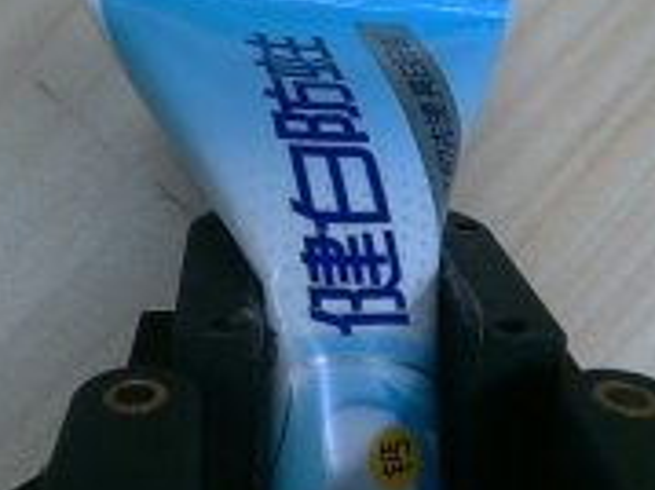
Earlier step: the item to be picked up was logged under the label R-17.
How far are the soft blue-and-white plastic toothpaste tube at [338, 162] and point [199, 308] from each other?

about 0.8 in

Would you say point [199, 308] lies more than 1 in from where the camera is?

yes

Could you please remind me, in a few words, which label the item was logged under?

Label R-17

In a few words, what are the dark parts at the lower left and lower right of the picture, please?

The gripper's black jaws

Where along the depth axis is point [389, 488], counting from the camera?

about 3.1 in

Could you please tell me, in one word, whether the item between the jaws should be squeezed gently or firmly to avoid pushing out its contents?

Gently

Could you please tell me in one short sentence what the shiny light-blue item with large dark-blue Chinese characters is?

It is a tube of toothpaste.

